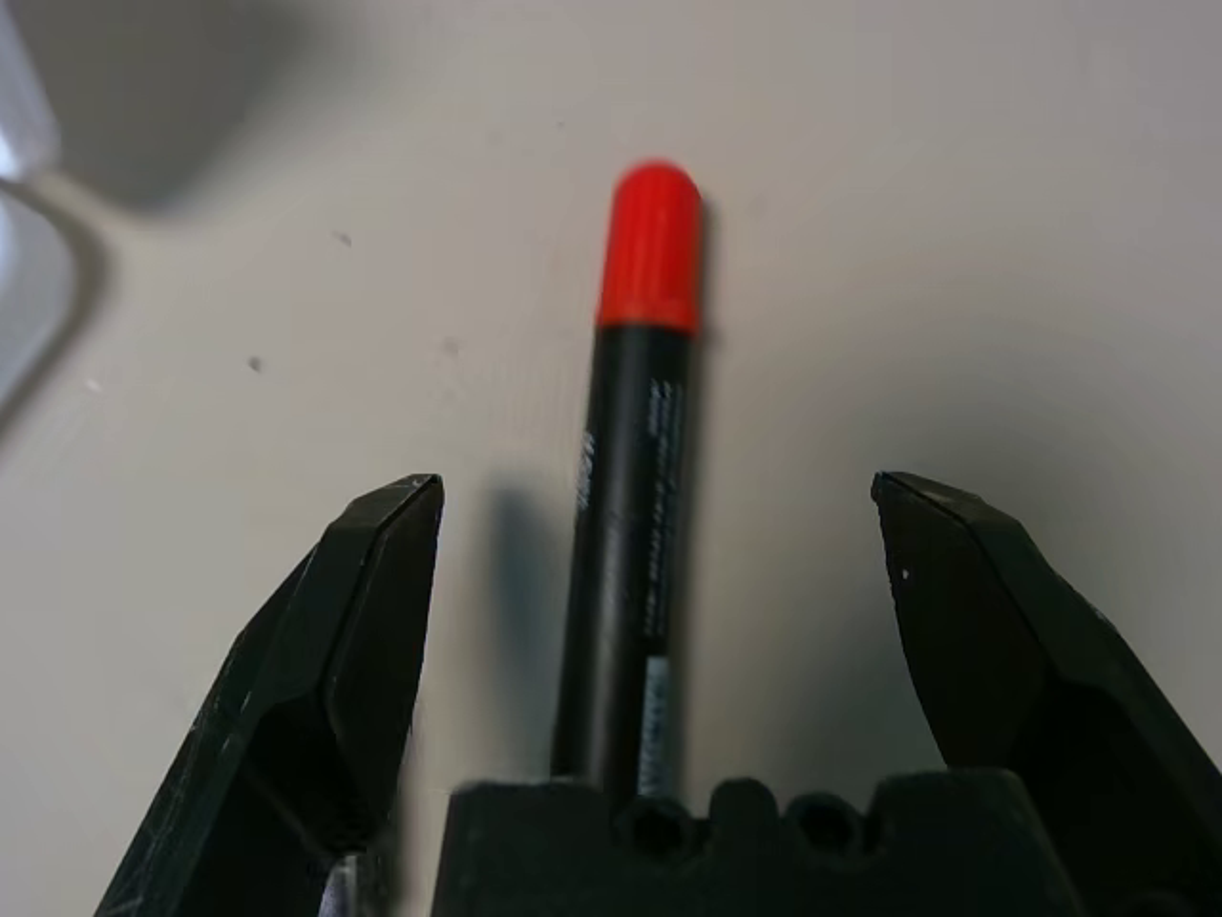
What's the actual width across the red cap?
16 mm.
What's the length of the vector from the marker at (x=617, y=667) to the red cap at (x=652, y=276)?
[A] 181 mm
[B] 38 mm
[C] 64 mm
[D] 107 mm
C
